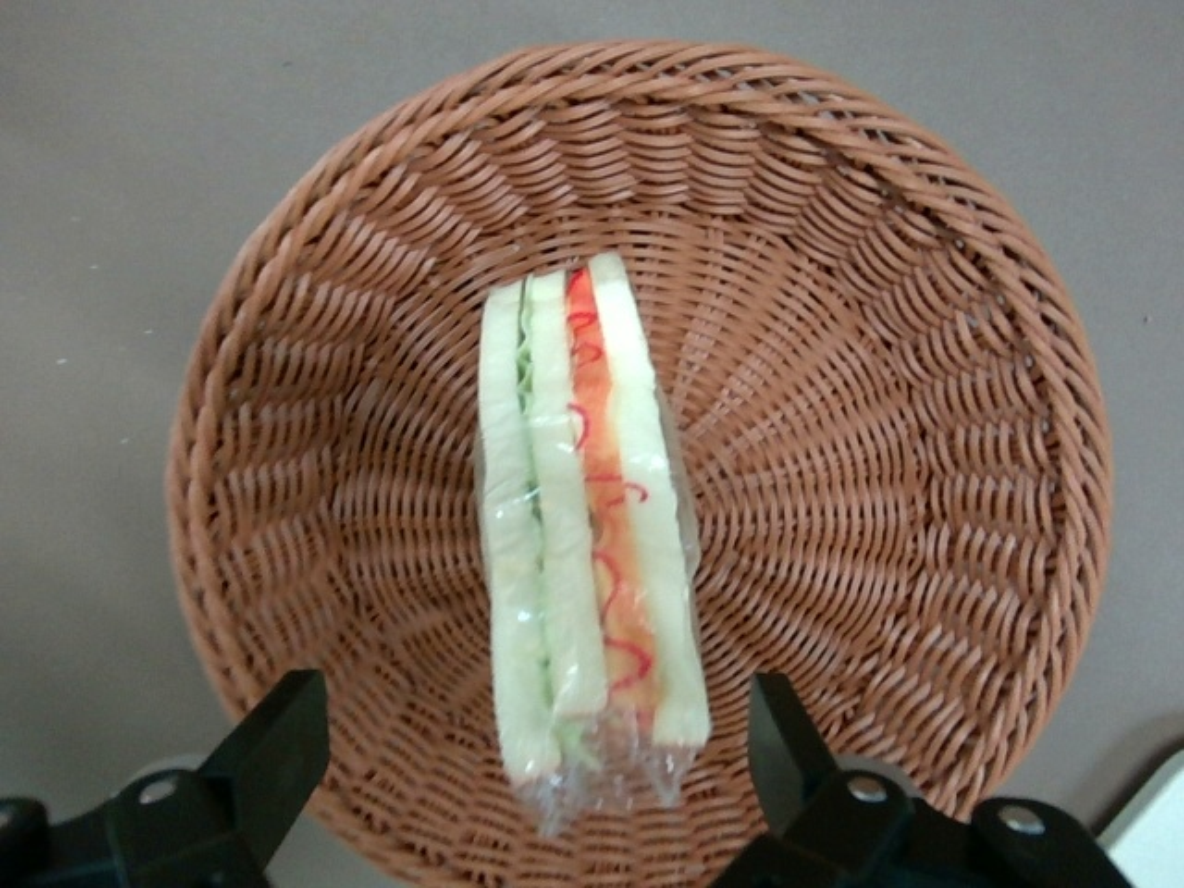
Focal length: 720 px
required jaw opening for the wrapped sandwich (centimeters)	5.2
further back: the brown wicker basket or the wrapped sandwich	brown wicker basket
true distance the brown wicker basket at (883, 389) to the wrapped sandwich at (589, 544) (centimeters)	13.9
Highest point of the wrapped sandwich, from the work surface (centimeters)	13.7
